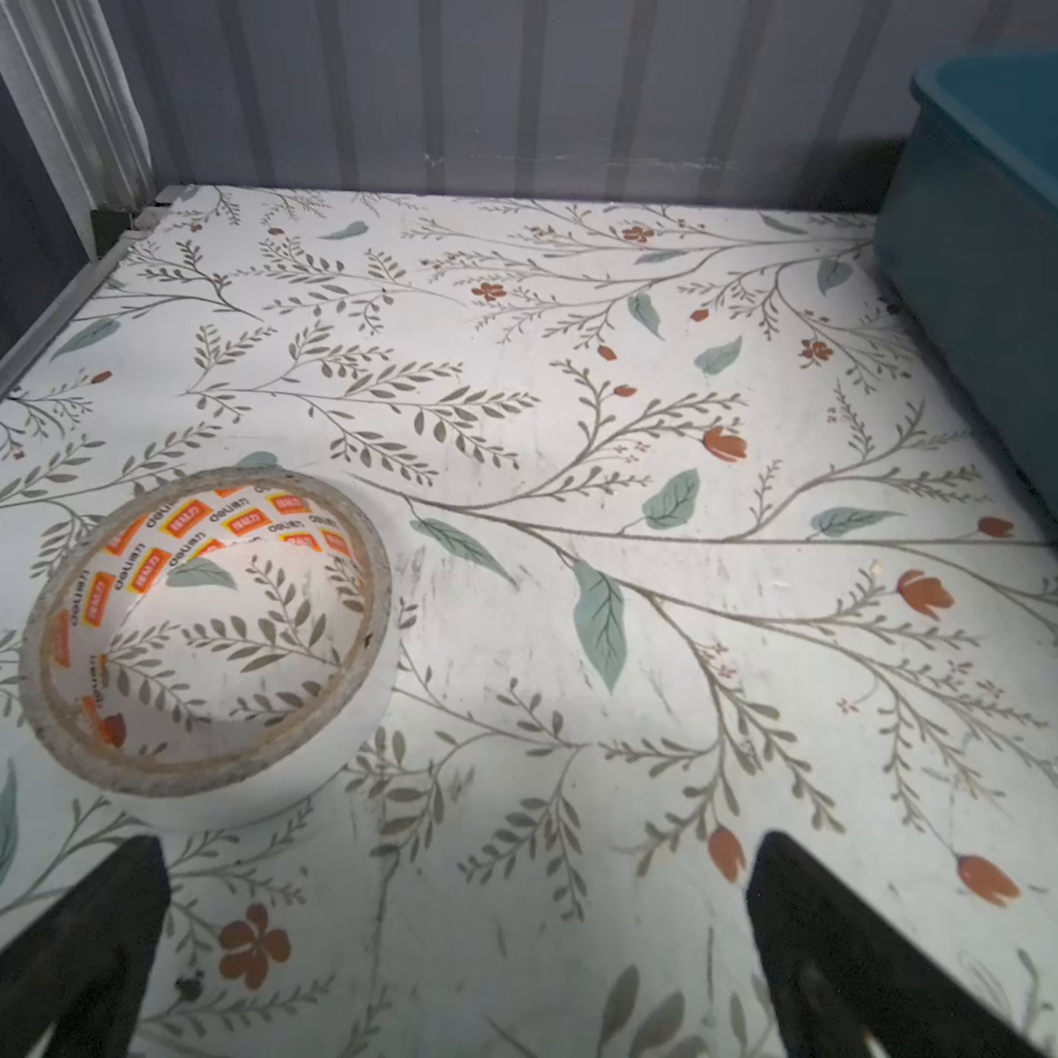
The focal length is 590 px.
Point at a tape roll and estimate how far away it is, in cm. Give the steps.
Position in the image: (211, 629)
Edge pixels: (99, 525), (340, 765)
Apparent size = √((340 − 99)² + (765 − 525)²) = 340 px
Real size ≈ 9.2 cm
Depth = focal length × real size / apparent size = 590 × 9.2 / 340 = 16.0 cm
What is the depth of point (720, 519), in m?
0.193
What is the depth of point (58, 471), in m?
0.211
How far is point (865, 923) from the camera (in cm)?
7.3
